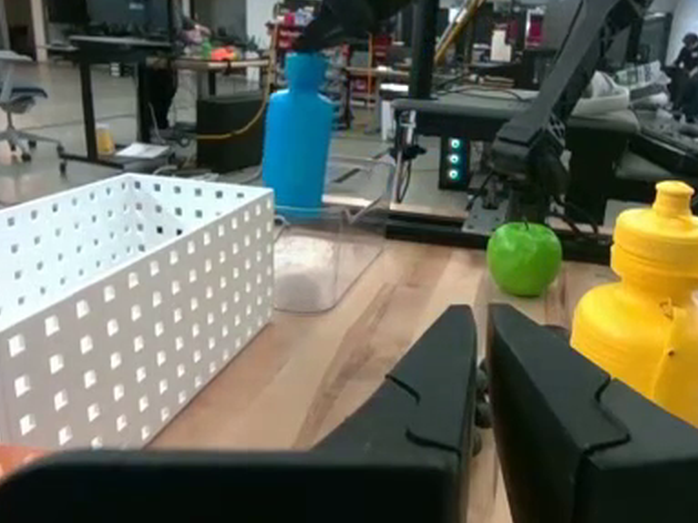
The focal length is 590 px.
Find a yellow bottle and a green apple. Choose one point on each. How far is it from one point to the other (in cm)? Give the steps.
Yellow bottle: at (647, 332), depth ≈ 26.3 cm
Green apple: at (522, 245), depth ≈ 61.4 cm
Offset across the image ≈ 2.5 cm
Depth offset = 61.4 - 26.3 = 35.1 cm
Distance = √(offset across the image² + depth offset²) = √(2.5² + 35.1²) = 35.2 cm
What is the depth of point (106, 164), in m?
4.31
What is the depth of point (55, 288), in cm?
45.4
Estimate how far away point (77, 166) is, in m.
4.39
